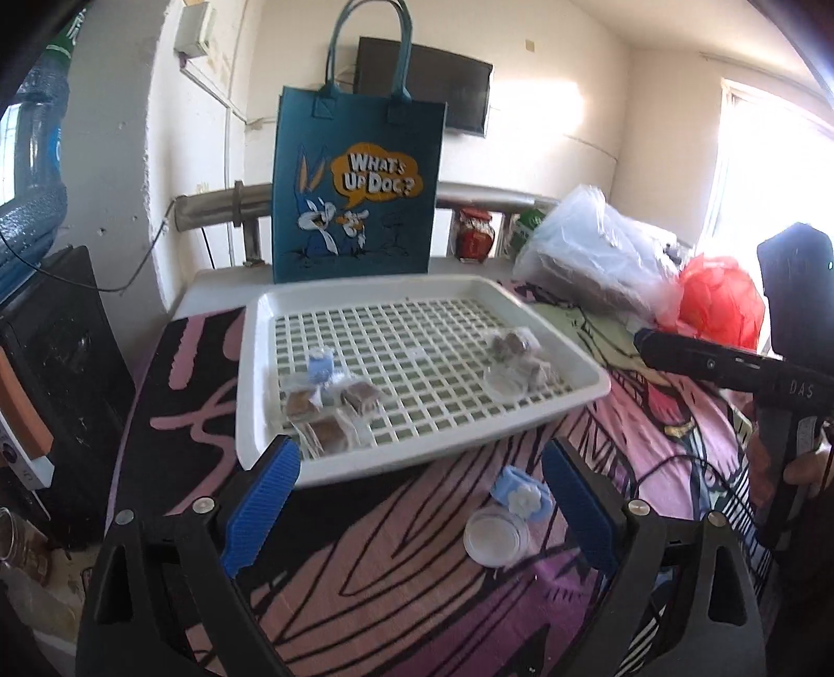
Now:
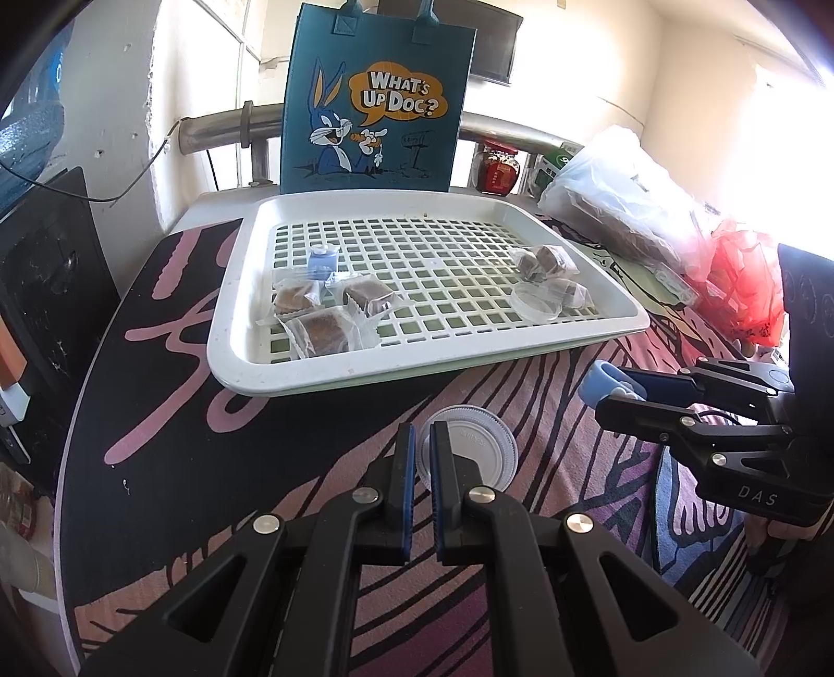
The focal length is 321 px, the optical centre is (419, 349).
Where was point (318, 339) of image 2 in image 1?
[324, 439]
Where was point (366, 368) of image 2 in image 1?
[366, 465]
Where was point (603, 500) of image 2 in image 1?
[563, 547]
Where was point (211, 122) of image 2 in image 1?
[204, 201]
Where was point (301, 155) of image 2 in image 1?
[290, 241]
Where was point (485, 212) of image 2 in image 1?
[462, 290]
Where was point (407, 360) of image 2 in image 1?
[397, 455]
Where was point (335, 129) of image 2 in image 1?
[321, 213]
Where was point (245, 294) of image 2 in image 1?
[258, 395]
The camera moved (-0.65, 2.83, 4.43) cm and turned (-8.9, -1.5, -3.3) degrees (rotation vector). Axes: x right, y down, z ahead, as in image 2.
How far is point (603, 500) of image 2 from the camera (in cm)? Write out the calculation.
Same point in image 1: (563, 547)
Lens distortion: too large to triangulate
Estimated depth ≈ 13.9 cm
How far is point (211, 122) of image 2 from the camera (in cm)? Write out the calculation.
Same point in image 1: (204, 201)
Lens distortion: too large to triangulate
Estimated depth ≈ 32.0 cm
